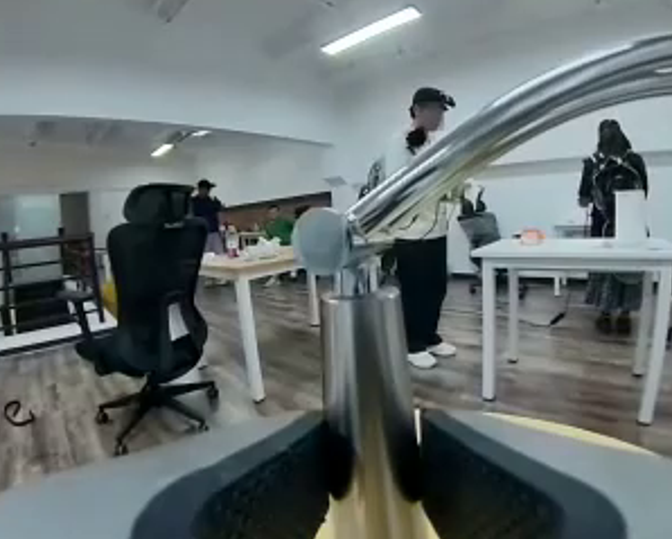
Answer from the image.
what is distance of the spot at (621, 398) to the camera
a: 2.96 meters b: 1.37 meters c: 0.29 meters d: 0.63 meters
b
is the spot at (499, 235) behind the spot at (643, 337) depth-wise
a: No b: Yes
b
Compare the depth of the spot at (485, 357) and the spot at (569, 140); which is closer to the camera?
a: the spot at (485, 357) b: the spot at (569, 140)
a
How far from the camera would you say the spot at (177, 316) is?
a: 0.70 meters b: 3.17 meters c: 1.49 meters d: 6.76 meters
c
